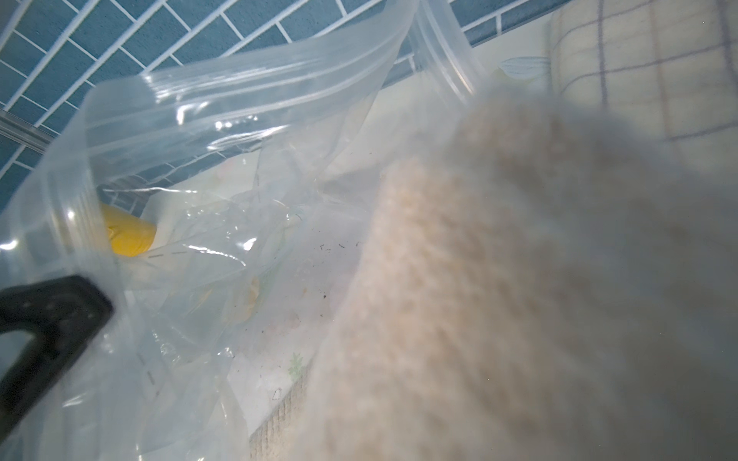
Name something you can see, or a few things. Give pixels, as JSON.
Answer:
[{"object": "scarf", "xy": [518, 278]}]

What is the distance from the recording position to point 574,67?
24.2 centimetres

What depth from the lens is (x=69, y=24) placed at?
381 mm

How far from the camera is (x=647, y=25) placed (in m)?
0.213

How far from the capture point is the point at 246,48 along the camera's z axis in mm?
397

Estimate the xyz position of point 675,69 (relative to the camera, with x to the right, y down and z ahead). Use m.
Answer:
(0.216, -0.114, 0.185)

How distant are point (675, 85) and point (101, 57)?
0.712m

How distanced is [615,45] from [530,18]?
164 millimetres

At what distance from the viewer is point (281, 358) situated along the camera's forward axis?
29.0 cm

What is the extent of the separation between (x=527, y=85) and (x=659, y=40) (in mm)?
106

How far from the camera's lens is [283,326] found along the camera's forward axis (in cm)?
30.7

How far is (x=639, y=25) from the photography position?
0.216m

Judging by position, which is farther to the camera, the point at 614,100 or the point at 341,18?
the point at 341,18

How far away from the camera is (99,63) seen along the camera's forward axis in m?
0.426

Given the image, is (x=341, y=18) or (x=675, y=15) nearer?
(x=675, y=15)

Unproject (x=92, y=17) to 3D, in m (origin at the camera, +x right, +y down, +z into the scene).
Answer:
(-0.403, -0.297, 0.372)

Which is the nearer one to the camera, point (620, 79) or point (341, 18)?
point (620, 79)

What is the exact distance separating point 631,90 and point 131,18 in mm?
601
